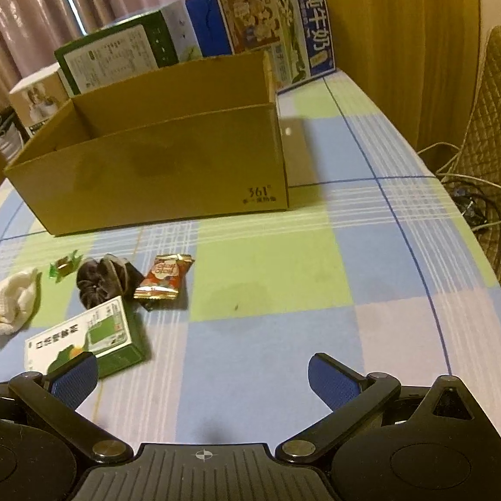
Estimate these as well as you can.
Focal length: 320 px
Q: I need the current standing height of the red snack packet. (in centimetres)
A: 2.2
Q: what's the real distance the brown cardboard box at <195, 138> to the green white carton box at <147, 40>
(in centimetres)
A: 29.0
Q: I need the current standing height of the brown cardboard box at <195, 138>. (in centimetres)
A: 12.8
